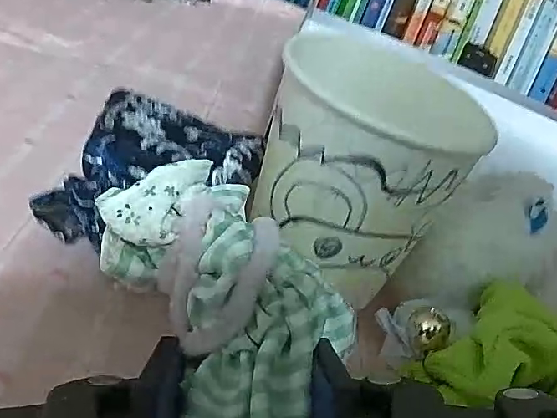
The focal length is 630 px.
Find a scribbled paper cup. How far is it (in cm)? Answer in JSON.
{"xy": [370, 140], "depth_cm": 17.3}
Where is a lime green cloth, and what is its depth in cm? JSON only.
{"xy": [519, 344], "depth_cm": 17.3}
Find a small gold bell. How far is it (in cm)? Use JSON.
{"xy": [426, 329], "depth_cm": 19.2}
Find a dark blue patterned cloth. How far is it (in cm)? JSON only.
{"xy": [138, 133], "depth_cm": 23.5}
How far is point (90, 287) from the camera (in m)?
0.204
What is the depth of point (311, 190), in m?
0.191
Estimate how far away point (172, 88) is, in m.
0.347
